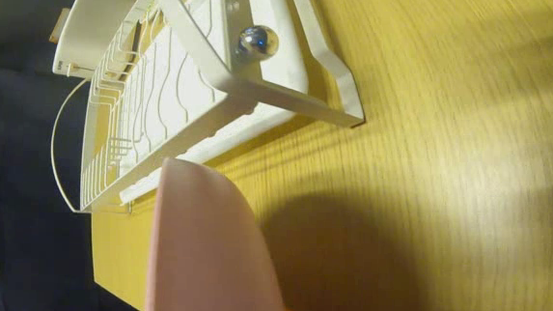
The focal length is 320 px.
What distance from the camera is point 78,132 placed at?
101.2 centimetres

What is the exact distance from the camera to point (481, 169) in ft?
0.356

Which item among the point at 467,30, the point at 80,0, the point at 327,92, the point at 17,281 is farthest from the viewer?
the point at 17,281

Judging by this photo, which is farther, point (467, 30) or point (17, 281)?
point (17, 281)

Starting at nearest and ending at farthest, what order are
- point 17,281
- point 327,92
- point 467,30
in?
point 467,30 → point 327,92 → point 17,281

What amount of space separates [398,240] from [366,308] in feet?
0.138

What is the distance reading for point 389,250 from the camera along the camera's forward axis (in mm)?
132

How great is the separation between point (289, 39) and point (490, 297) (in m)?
0.206

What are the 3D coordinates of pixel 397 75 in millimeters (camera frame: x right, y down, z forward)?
(61, -47, 148)

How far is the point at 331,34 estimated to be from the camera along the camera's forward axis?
0.188 meters

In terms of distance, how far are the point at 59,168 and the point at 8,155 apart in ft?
0.696

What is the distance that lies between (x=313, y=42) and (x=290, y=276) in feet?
0.537

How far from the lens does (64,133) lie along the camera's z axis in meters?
0.974

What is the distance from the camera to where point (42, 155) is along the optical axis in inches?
35.74

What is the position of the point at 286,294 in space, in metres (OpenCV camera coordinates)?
(0.007, 0.094, 0.172)

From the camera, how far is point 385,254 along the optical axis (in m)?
0.133

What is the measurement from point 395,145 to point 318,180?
50 mm

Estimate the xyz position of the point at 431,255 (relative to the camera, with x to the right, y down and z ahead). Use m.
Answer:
(0.067, 0.046, 0.116)

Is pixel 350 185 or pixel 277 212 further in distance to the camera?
pixel 277 212

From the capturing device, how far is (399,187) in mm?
136

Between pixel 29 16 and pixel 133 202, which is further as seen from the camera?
pixel 29 16

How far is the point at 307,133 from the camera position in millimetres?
188

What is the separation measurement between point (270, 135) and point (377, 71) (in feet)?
0.289
